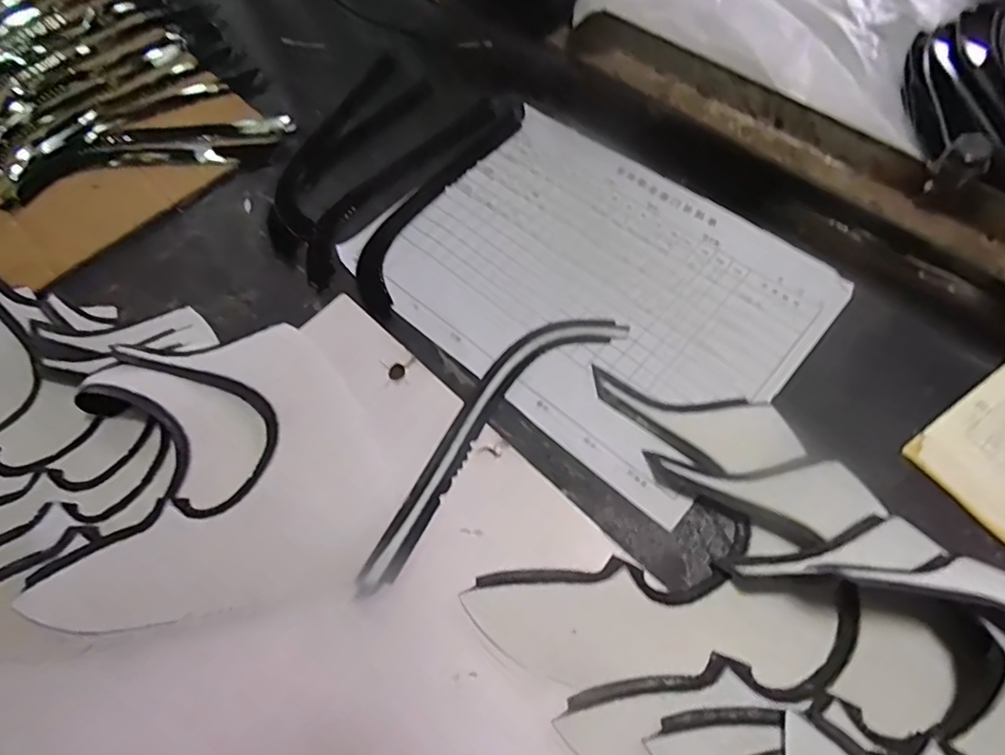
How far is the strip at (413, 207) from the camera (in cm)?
42.9
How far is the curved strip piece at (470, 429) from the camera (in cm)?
34.1
